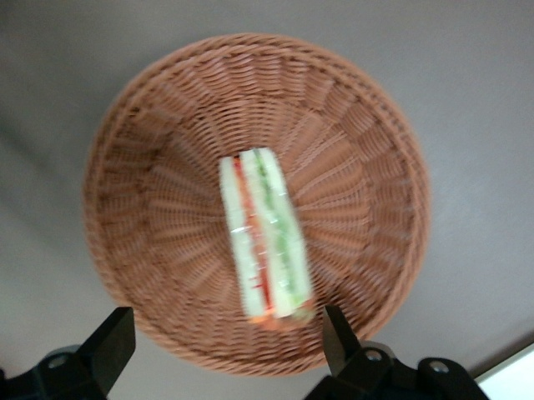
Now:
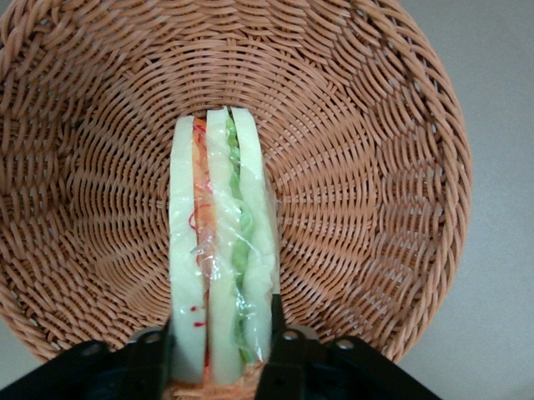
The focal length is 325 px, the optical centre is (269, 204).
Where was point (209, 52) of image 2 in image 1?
[238, 110]
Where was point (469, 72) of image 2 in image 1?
[426, 104]
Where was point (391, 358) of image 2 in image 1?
[385, 315]
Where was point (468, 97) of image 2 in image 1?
[428, 122]
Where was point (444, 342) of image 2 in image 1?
[430, 304]
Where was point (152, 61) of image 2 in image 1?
[199, 119]
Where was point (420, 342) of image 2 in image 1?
[413, 306]
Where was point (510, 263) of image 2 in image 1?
[474, 241]
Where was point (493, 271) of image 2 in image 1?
[462, 247]
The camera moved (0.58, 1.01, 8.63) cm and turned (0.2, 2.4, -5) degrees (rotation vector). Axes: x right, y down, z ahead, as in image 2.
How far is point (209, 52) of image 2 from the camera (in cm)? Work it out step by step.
In image 1: (238, 110)
Lens distortion: small
Without the rotation = (238, 110) rotated by (-0.2, -2.4, 5) degrees = (233, 108)
Parallax in y = 108 - 52 = 56 px
Pixels from centre = 108 - 204 = -96 px
Depth = (focal length × move down - pixels from centre × move ahead) / parallax = (325 × 1.01 - (-96) × 8.63) / 56 = (328.25 - (-828.48)) / 56 = 1156.73 / 56 = 20.7 cm
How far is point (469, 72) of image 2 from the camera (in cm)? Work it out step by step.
In image 1: (426, 104)
Lens distortion: small
Without the rotation = (426, 104) rotated by (-0.2, -2.4, 5) degrees = (417, 120)
Parallax in x = 417 - 469 = -52 px
Pixels from centre = 417 - 269 = 148 px
Depth = (focal length × move right - pixels from centre × move ahead) / parallax = (325 × 0.58 - 148 × 8.63) / (-52) = (188.5 - 1277.24) / (-52) = -1088.74 / (-52) = 20.9 cm
